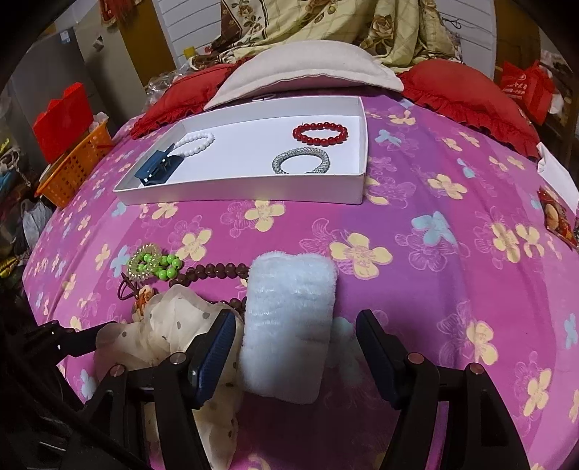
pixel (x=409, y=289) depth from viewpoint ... 13 cm
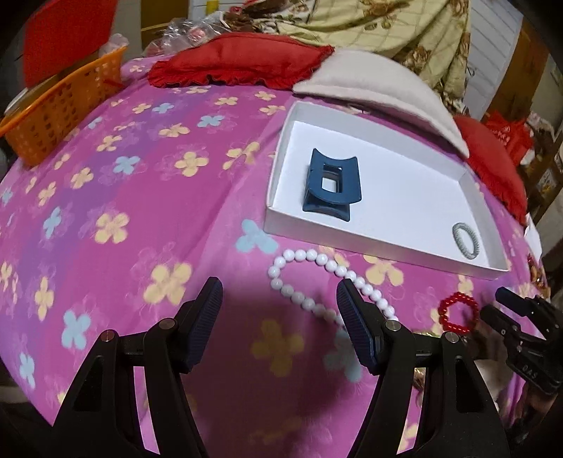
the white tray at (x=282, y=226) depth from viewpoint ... 17 cm
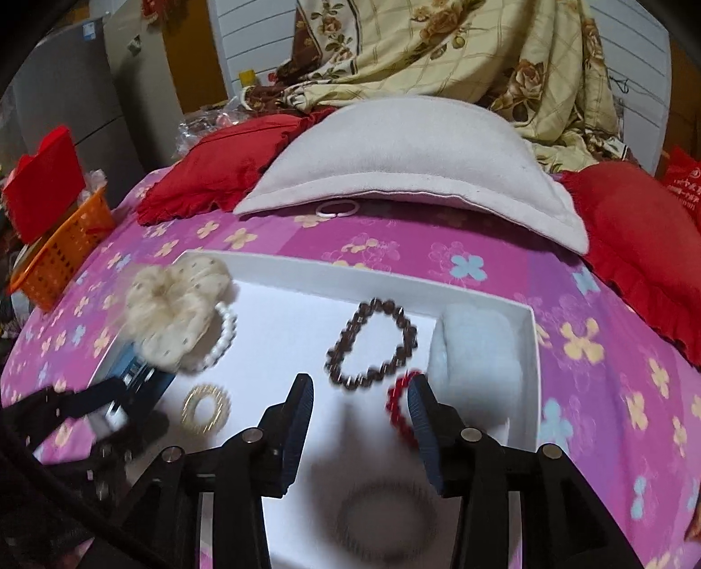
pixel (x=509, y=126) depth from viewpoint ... 30 cm
